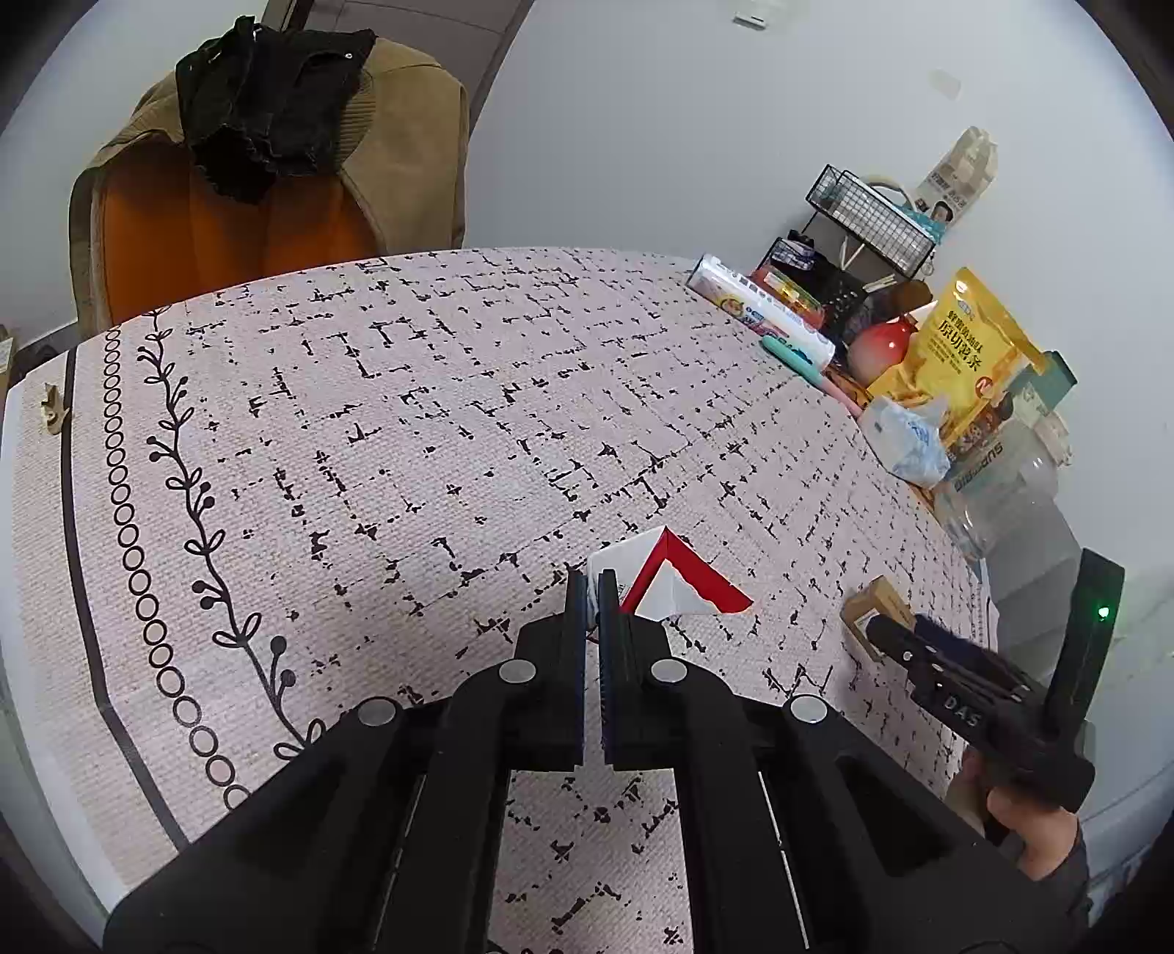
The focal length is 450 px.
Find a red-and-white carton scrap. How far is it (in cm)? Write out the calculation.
Location: (662, 581)
Edges: (662, 526), (672, 615)
Span in the image = sqrt((672 - 662)^2 + (615 - 526)^2) = 90 px
Physical span ≈ 3.0 cm
Depth = focal length * physical span / span in the image = 450 * 3.0 / 90 = 15.0 cm
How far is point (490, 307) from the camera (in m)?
0.296
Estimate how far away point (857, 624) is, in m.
0.240
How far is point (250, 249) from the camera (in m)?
0.392
